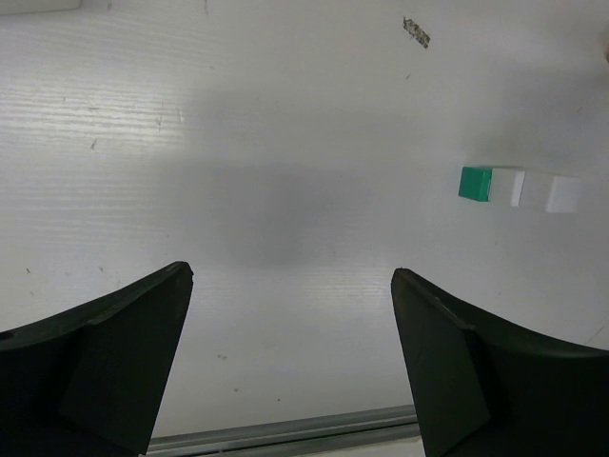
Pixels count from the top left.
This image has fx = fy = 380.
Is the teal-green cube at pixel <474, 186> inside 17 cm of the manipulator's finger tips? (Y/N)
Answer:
N
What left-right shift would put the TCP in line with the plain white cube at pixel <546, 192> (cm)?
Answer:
Roughly 19.8 cm to the right for the plain white cube at pixel <546, 192>.
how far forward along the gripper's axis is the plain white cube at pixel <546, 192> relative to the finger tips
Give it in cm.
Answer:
That'd be 13.1 cm.
